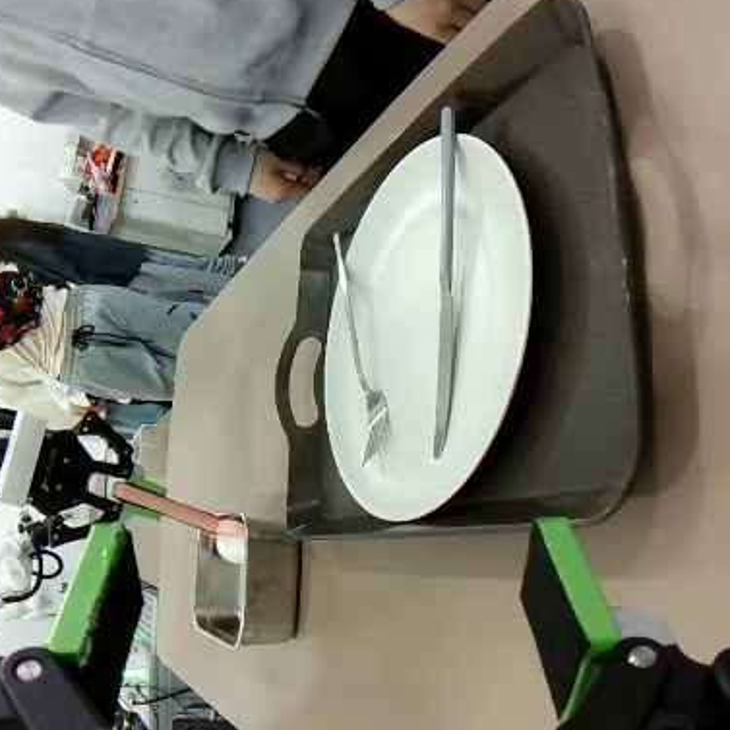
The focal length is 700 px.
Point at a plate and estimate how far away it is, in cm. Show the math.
Location: (405, 483)
Edges: (385, 520), (470, 138)
Size in pixels = √((470 − 385)² + (520 − 138)²) = 391 px
Physical size ≈ 24.9 cm
Distance = focal length × physical size / size in pixels = 700 × 24.9 / 391 = 44.6 cm
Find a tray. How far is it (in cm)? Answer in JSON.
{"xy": [533, 95], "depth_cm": 40.1}
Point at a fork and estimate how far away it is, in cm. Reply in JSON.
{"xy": [374, 401], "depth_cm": 50.6}
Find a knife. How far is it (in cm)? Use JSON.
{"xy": [448, 115], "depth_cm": 43.1}
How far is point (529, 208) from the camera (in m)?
0.391
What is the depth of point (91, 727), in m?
0.080
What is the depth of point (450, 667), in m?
0.395
